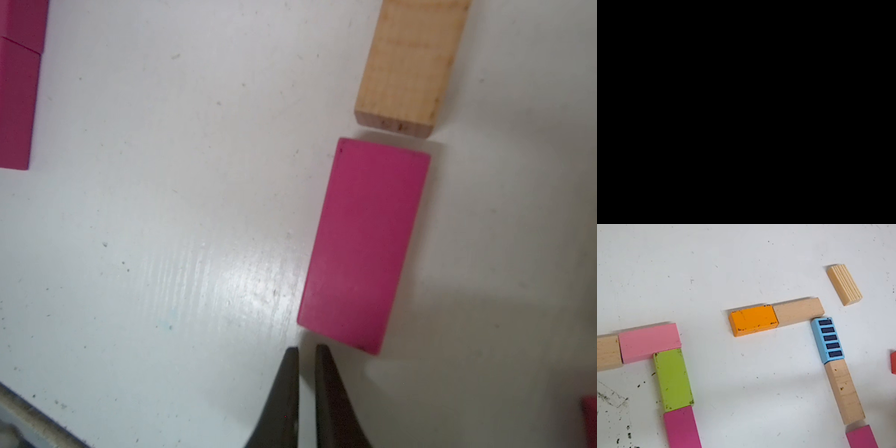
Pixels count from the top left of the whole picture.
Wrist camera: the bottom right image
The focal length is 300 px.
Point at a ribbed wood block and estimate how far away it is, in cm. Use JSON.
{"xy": [845, 283], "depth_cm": 45.1}
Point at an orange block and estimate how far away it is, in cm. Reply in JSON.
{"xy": [753, 320], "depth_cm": 37.3}
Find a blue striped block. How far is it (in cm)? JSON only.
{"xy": [827, 340], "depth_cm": 40.2}
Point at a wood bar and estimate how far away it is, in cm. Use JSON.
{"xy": [799, 310], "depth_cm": 40.4}
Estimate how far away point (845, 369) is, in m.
0.388
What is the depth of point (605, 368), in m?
0.301
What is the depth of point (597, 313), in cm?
32.8
